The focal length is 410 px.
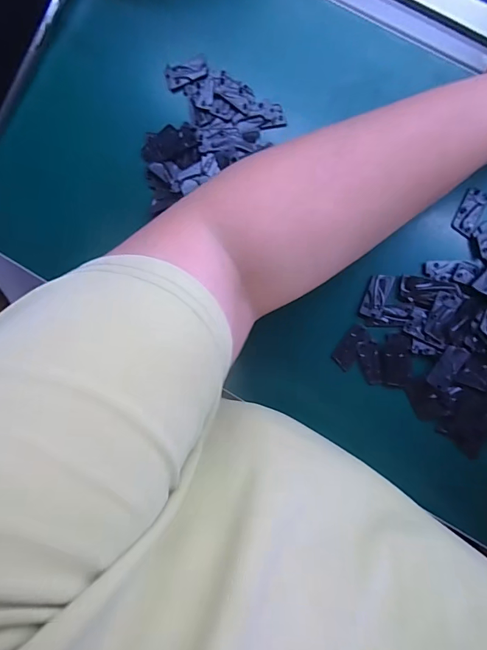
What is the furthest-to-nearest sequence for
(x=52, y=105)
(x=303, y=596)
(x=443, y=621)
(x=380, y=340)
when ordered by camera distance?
1. (x=52, y=105)
2. (x=380, y=340)
3. (x=443, y=621)
4. (x=303, y=596)

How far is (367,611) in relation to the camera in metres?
0.185

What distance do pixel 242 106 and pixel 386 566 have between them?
12.51 inches

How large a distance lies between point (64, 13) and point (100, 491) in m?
0.386

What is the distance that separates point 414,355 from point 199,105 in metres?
0.254

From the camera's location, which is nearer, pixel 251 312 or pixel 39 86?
pixel 251 312

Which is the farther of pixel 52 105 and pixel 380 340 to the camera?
pixel 52 105

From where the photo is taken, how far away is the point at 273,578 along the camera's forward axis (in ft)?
0.525

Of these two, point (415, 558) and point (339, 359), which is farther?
point (339, 359)

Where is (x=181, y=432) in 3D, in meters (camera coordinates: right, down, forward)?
(-0.024, 0.042, 0.160)

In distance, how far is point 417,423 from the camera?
1.012 feet

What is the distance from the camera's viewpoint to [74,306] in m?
0.164

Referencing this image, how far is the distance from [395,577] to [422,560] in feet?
0.074

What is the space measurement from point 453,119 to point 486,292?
5.27 inches

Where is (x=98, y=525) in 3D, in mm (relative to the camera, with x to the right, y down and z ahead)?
(-42, 58, 121)

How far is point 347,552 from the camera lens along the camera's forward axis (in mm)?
197

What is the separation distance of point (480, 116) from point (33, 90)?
333 mm

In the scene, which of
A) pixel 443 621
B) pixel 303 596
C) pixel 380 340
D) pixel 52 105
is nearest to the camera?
pixel 303 596

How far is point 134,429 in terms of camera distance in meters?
0.137

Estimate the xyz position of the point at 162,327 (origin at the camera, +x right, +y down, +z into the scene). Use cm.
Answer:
(-3.2, 0.1, 16.1)

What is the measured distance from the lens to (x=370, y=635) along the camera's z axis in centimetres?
17.9

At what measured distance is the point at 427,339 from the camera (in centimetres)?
30.0

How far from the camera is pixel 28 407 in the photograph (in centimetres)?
12.4
